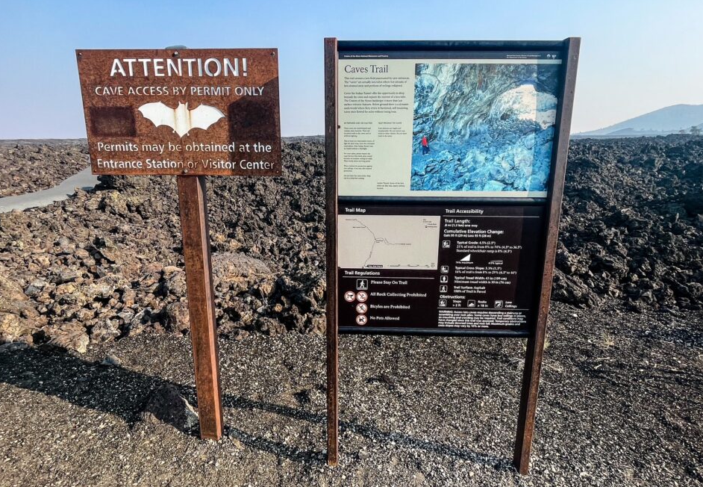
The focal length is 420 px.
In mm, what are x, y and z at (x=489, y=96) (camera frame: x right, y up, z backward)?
(788, 835, -2443)

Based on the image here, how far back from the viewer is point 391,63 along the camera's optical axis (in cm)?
239

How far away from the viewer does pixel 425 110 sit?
8.08 feet

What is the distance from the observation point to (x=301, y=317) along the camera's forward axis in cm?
505

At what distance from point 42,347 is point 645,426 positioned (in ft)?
18.9

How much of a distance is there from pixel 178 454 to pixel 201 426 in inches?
9.1

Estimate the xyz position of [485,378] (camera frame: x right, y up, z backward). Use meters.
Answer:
(1.31, -1.32, -4.13)

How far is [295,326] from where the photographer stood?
5037mm

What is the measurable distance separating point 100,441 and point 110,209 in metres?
8.95

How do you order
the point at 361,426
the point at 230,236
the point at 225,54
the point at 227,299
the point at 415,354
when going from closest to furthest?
the point at 225,54 < the point at 361,426 < the point at 415,354 < the point at 227,299 < the point at 230,236

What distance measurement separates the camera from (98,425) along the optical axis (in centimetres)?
326

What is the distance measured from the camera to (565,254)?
24.8ft

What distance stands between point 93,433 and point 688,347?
6.11 metres

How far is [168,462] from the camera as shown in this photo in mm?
2918

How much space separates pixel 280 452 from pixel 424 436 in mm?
1102

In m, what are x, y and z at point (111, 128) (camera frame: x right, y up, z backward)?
(-1.50, 0.72, -2.61)

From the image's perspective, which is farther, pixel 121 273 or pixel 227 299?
pixel 121 273

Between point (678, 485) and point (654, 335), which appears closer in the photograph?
point (678, 485)

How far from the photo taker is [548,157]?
98.8 inches

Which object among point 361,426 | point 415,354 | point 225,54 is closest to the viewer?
point 225,54

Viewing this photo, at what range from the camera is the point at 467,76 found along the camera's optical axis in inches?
95.4

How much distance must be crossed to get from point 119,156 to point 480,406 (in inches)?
134

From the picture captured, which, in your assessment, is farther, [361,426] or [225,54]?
[361,426]
